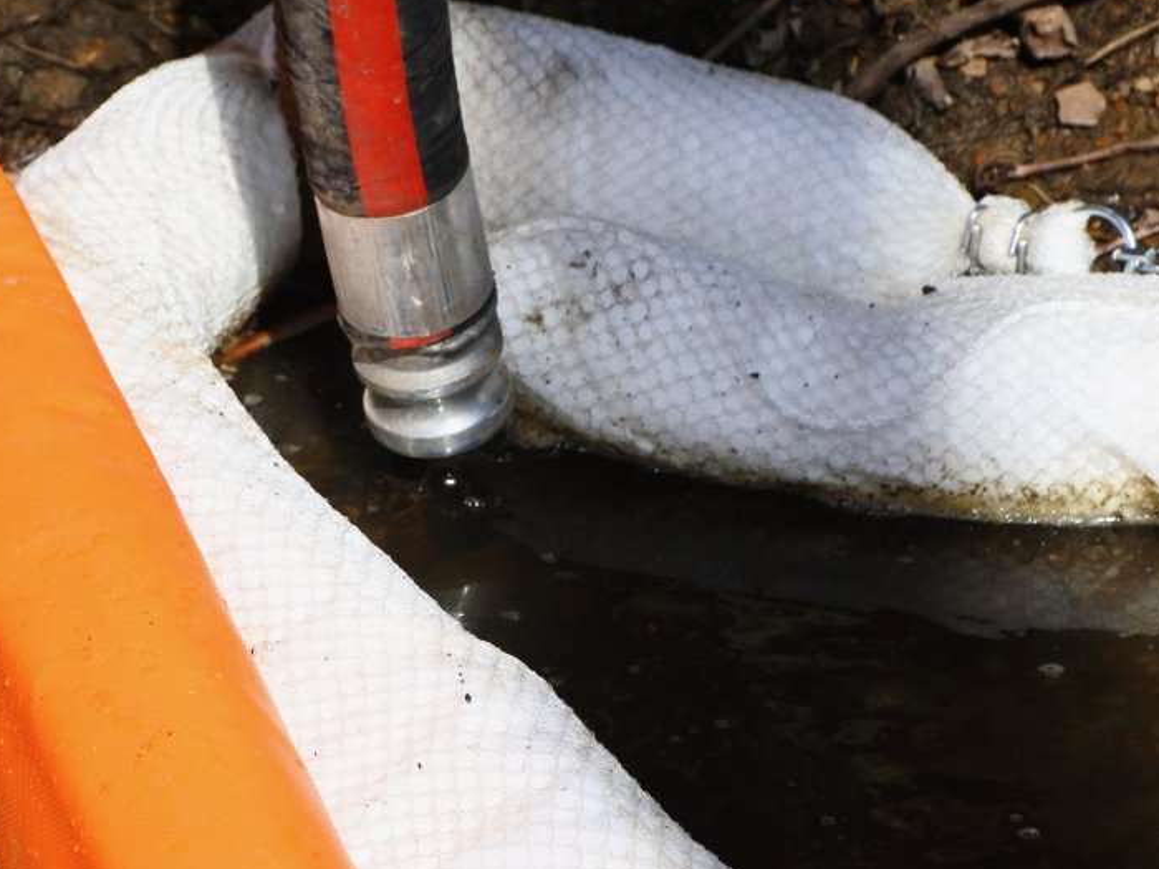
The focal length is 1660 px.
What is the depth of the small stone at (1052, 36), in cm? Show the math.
Edges: (1018, 33), (1077, 33)
Real span ≈ 8.5 cm
Apparent span = 1077 - 1018 = 59 px
Distance = focal length × real span / apparent span = 1660 × 8.5 / 59 = 239.2 cm
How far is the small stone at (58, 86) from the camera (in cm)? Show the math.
Edges: (25, 89), (83, 89)
Real span ≈ 9.2 cm
Apparent span = 83 - 25 = 58 px
Distance = focal length × real span / apparent span = 1660 × 9.2 / 58 = 263.3 cm
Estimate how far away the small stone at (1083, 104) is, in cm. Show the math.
Edges: (1055, 100), (1106, 101)
Real span ≈ 7.4 cm
Apparent span = √((1106 - 1055)² + (101 - 100)²) = 51 px
Distance = focal length × real span / apparent span = 1660 × 7.4 / 51 = 240.9 cm
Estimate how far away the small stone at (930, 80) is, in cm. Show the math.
Edges: (919, 59), (942, 110)
Real span ≈ 8.2 cm
Apparent span = √((942 - 919)² + (110 - 59)²) = 56 px
Distance = focal length × real span / apparent span = 1660 × 8.2 / 56 = 243.1 cm
